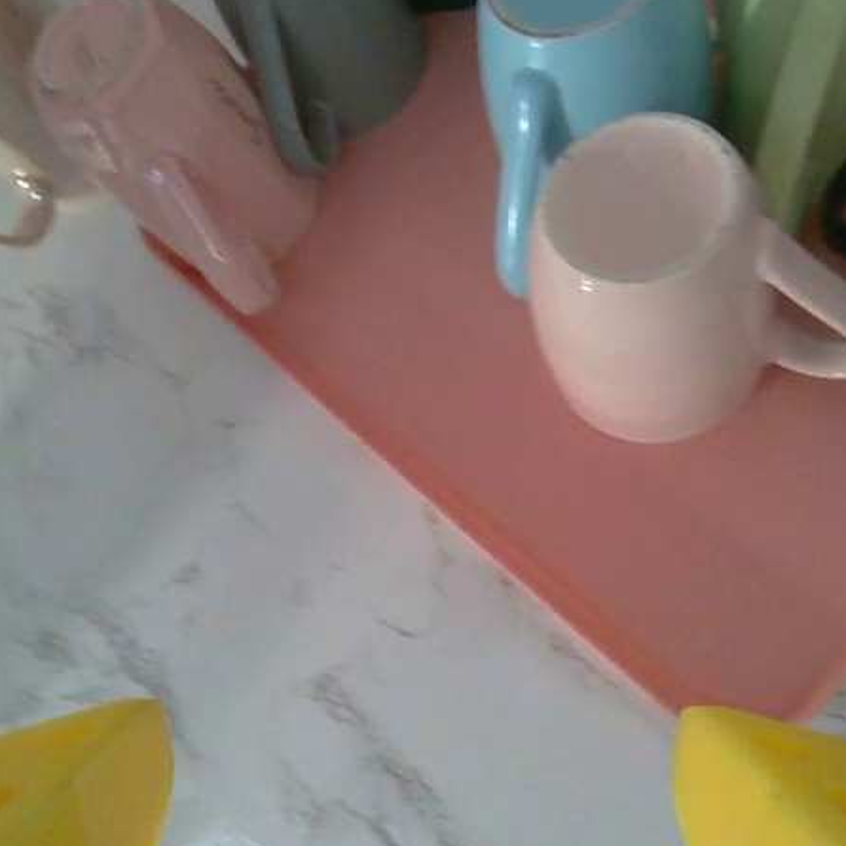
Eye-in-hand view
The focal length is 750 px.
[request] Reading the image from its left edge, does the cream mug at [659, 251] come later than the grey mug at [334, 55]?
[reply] Yes
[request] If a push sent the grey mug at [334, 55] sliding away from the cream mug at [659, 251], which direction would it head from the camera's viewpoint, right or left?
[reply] Left
